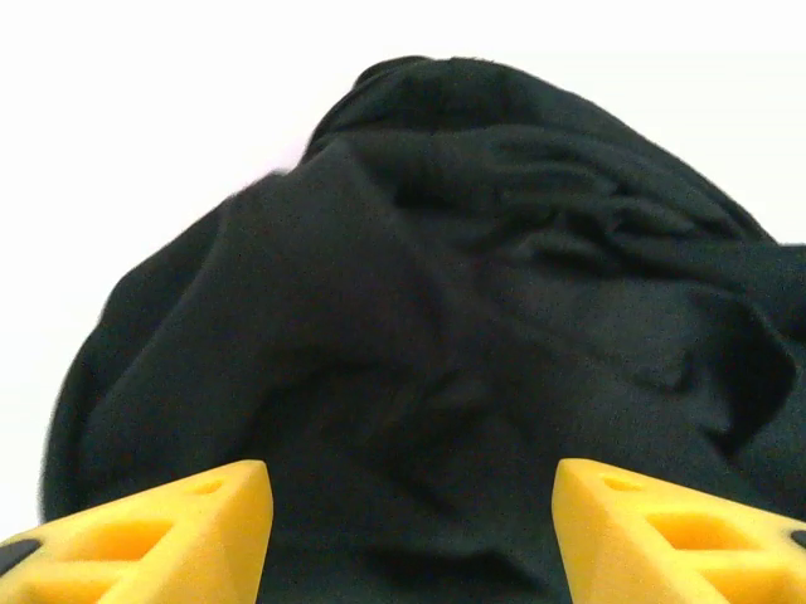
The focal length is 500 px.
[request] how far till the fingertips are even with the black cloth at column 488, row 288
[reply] ~9.0 centimeters
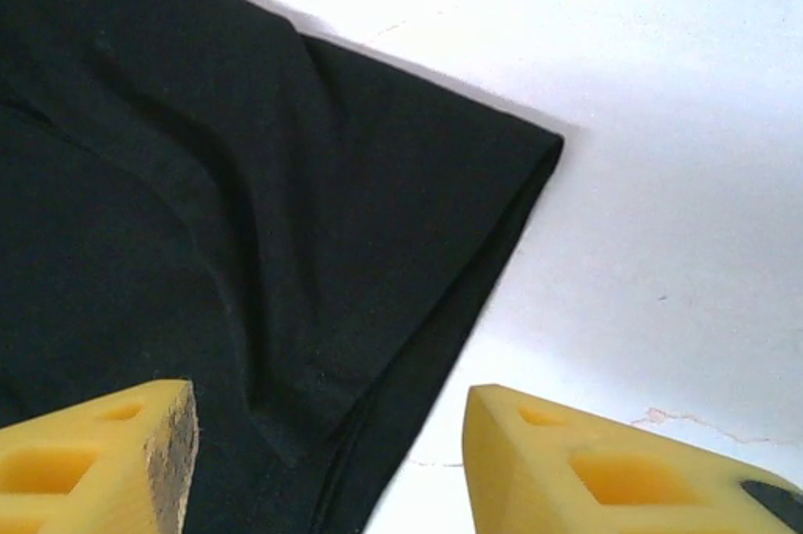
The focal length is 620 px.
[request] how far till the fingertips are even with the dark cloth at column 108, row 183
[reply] ~17.9 centimeters
